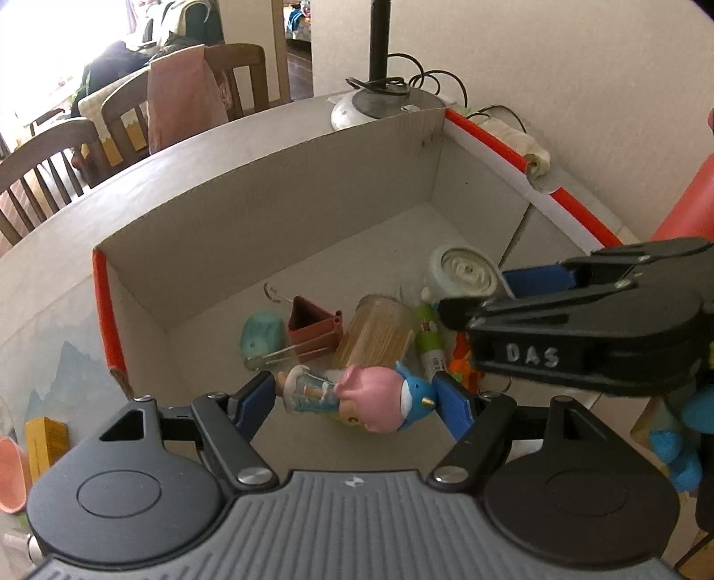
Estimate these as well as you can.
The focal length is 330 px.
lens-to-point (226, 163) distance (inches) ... 14.1
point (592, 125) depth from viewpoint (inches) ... 13.4
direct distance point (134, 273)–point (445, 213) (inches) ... 10.4
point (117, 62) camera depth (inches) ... 45.7
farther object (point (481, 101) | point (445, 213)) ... point (481, 101)
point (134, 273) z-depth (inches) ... 7.0
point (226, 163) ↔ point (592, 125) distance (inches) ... 19.6
